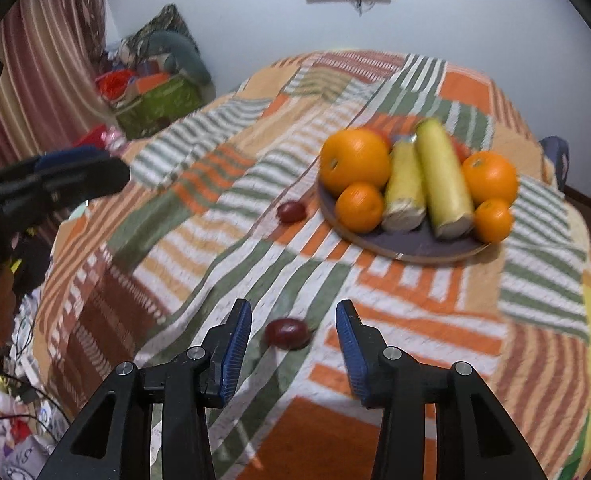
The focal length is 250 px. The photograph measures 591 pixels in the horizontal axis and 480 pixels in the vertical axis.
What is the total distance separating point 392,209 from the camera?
7.05 inches

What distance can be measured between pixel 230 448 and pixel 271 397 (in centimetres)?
4.0

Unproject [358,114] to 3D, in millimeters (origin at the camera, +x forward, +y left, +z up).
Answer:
(338, -97, 194)

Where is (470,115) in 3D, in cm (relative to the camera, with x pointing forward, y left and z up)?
(29.8, -29.6, 21.3)

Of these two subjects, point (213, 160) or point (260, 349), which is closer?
point (260, 349)

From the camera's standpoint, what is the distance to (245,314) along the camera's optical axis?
0.105m

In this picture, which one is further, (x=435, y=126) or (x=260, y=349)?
(x=435, y=126)

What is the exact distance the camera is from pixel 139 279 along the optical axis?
0.635 ft

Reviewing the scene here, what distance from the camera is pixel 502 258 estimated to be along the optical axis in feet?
0.505

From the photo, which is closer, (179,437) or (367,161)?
(179,437)

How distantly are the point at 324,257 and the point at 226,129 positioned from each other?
0.329 m

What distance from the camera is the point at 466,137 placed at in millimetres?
292

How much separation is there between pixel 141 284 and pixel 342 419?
7.56 inches

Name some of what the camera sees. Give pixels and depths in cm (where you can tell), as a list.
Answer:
- striped curtain (47, 63)
- green box (159, 102): 112.5 cm

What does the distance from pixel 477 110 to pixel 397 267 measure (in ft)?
1.249

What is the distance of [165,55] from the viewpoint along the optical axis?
3.379 feet

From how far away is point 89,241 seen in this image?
0.275 m

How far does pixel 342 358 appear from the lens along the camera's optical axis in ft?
0.436
